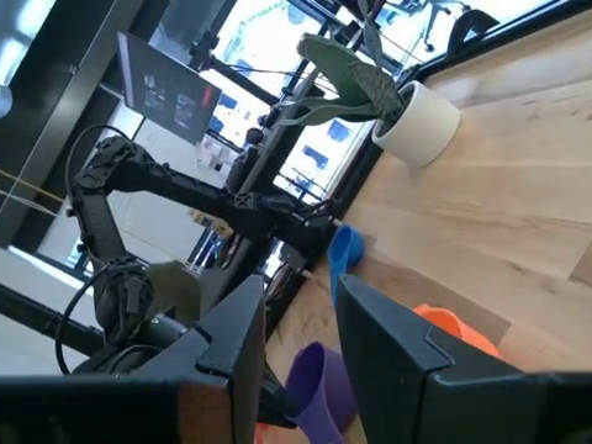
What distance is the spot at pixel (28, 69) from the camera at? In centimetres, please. Close to 296.5 cm.
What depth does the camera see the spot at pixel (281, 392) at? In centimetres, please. It's about 43.3 cm away.
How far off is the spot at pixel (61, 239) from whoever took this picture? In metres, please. Approximately 3.245 m.
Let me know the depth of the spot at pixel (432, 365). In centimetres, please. It's 6.2 cm away.
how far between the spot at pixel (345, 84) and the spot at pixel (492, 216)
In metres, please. I get 0.232 m.
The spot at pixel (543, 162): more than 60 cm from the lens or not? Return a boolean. False
